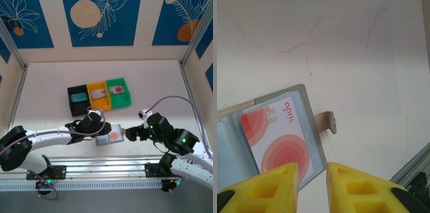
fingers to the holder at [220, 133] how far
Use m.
~0.080 m
